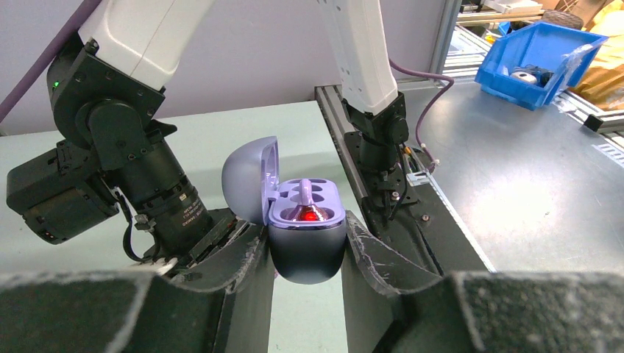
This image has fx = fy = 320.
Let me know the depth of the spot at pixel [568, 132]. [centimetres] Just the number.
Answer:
62.2
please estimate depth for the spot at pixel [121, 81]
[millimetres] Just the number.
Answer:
221
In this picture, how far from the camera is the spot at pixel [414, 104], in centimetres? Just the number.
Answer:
70.9
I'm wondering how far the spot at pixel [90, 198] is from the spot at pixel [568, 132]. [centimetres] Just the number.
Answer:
78.6
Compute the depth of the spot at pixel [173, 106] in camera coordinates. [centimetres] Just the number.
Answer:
73.3
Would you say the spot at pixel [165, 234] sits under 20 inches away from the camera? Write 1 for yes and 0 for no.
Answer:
1
